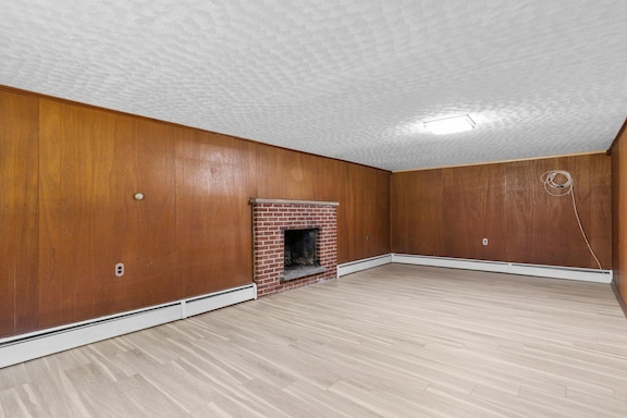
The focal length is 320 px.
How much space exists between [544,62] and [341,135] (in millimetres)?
2241

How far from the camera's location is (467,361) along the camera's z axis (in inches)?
97.2

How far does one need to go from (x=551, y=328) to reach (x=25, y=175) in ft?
15.8

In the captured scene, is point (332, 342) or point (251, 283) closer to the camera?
point (332, 342)

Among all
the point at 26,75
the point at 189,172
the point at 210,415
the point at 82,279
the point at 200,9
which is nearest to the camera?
the point at 200,9

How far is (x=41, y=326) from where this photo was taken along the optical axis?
2505 millimetres

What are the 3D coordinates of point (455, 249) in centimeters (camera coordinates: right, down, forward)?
(285, 82, 657)

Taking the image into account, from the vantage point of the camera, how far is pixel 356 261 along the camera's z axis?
20.1 feet

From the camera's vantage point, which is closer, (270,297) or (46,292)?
(46,292)

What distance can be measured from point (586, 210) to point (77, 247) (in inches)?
273

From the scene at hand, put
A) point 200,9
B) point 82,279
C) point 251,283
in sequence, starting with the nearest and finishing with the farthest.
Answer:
point 200,9 → point 82,279 → point 251,283

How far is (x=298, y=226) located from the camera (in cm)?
489

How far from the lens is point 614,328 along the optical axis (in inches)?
125

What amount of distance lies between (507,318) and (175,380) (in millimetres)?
3274

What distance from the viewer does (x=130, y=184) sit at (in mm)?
3070

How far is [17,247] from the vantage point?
2401 millimetres

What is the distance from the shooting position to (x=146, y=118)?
10.5 ft

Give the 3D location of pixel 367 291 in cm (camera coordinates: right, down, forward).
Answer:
(77, 119, 467)

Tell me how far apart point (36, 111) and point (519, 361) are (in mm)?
4262

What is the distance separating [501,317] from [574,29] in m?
2.83

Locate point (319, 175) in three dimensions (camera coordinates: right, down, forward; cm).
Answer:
(9, -56, 542)

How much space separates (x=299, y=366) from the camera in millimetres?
2381

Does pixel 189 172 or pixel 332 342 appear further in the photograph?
pixel 189 172
